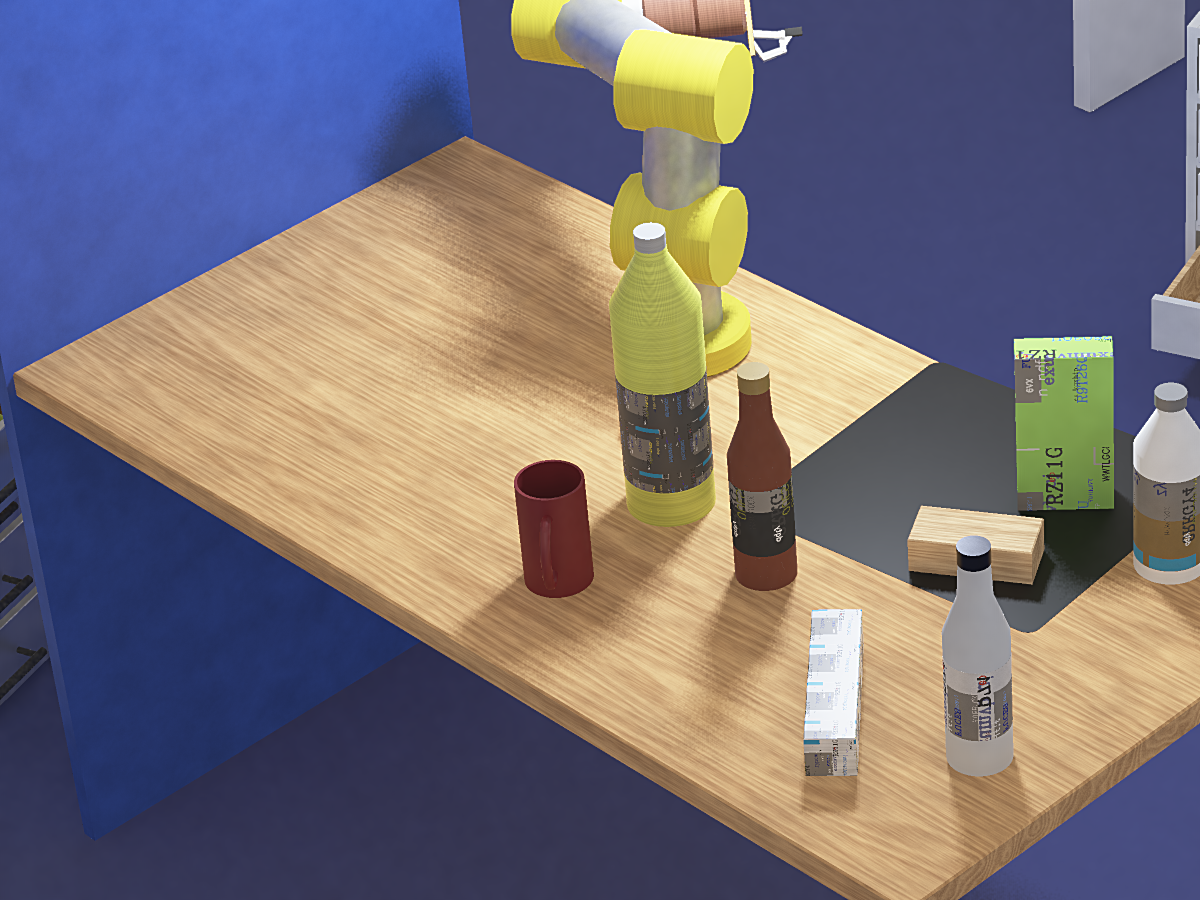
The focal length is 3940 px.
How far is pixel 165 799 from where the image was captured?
4.57 meters

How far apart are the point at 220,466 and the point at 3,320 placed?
1.039ft

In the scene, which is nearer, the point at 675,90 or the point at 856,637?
the point at 856,637

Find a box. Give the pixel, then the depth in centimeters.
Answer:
(834, 693), 353.8 centimeters

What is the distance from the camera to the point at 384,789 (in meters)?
4.56

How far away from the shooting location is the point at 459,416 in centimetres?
403.4

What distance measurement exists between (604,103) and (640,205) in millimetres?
1876

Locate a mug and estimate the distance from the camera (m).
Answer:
(554, 528), 3.716 m

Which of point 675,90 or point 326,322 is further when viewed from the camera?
point 326,322

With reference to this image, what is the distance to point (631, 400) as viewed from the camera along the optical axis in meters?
3.77

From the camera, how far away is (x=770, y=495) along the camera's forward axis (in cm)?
368.4

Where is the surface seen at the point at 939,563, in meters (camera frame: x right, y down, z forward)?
(0.322, 0.108, 3.737)

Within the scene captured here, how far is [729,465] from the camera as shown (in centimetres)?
368.6

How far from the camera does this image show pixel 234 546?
449.9 centimetres

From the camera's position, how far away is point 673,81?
12.867 ft

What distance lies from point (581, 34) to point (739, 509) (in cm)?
65.9

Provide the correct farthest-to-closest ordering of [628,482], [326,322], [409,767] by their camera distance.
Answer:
[409,767]
[326,322]
[628,482]

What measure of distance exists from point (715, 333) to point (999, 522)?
1.485ft

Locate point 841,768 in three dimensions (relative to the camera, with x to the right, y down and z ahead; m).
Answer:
(0.215, 0.283, 3.503)
